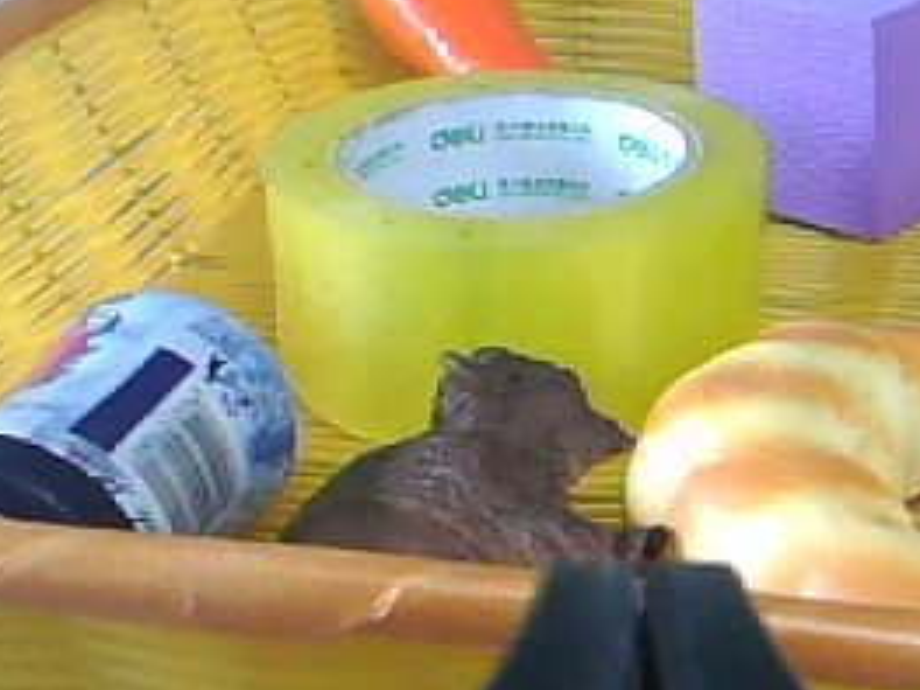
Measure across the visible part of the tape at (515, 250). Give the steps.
Actual span ≈ 10.3 cm
Edges: (273, 267), (765, 234)
Apparent span = √((765 − 273)² + (267 − 234)²) = 493 px
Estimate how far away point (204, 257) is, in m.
0.442
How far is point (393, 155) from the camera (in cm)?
39.9
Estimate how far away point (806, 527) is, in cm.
26.5
